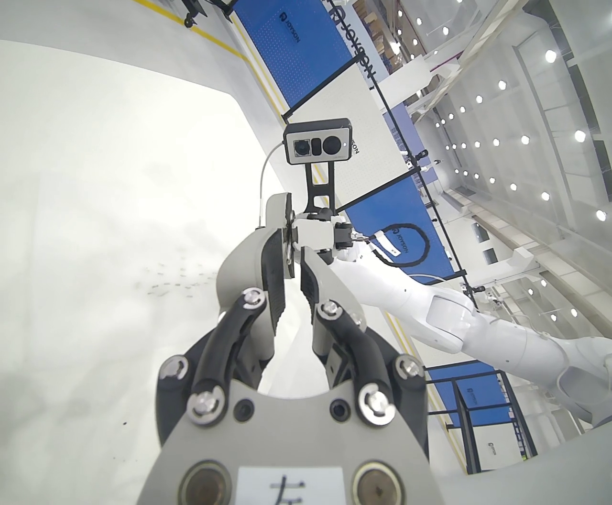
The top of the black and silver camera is 11 inches above the table.
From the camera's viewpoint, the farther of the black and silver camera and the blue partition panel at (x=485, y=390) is the blue partition panel.
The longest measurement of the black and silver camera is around 3 inches.
